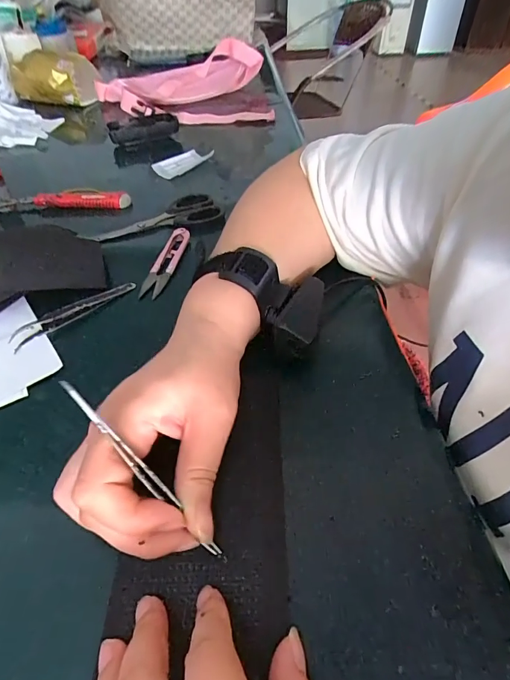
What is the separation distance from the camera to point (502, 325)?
0.230 meters

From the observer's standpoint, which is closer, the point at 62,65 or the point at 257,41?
the point at 62,65

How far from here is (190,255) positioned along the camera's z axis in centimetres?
40.2

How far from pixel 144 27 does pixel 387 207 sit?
0.960 m

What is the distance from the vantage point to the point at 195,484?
193mm

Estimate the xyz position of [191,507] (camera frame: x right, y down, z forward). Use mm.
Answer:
(-31, 81, 187)

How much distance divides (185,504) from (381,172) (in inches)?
10.28

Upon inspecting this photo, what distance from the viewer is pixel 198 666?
13.6 centimetres

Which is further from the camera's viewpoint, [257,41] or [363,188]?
[257,41]

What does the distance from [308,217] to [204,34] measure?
92.3cm

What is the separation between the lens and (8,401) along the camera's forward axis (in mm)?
277

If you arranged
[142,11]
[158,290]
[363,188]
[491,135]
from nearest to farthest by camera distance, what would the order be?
1. [491,135]
2. [363,188]
3. [158,290]
4. [142,11]

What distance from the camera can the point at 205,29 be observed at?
0.941 meters

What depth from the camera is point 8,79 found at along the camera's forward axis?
738mm

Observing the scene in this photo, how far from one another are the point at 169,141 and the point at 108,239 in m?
0.310

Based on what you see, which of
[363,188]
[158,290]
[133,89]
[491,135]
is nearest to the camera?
[491,135]

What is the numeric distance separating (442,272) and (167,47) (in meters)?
0.999

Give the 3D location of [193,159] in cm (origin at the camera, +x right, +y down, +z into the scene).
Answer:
(-8.8, -25.7, 55.3)

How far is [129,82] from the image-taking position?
73.0 centimetres

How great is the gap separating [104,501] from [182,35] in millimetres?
1162

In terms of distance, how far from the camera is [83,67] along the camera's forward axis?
701 mm

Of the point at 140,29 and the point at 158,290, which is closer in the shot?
the point at 158,290

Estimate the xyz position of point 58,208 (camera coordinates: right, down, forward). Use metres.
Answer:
(-0.239, -0.160, 0.474)
